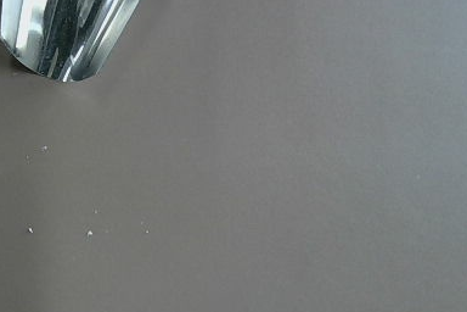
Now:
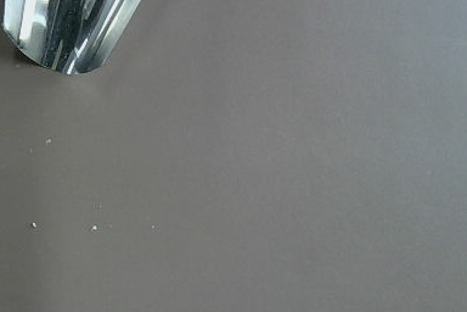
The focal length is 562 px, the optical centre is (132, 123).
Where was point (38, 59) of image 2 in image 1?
[34, 67]
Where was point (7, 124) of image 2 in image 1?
[4, 131]
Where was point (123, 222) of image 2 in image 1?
[118, 227]
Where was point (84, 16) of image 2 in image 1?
[79, 24]
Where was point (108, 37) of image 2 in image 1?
[103, 45]
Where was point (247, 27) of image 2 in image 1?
[239, 35]
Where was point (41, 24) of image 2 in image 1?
[38, 33]
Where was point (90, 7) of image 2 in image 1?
[85, 16]
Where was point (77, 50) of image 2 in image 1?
[72, 58]
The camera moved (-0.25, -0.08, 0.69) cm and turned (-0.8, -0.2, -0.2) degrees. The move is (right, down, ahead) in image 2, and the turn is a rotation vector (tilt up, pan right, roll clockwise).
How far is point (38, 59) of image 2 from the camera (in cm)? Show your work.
Same point in image 1: (34, 67)
Lens distortion: small
Without the rotation = (34, 67) rotated by (0.8, 0.2, 0.2) degrees = (36, 59)
Disparity in x = 36 − 38 = -2 px, too small to triangulate
Depth by eye ≈ 36.0 cm
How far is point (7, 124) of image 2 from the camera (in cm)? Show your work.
Same point in image 1: (4, 131)
Lens distortion: small
Without the rotation = (4, 131) rotated by (0.8, 0.2, 0.2) degrees = (6, 123)
Disparity in x = 6 − 7 = -1 px, too small to triangulate
Depth by eye ≈ 36.9 cm
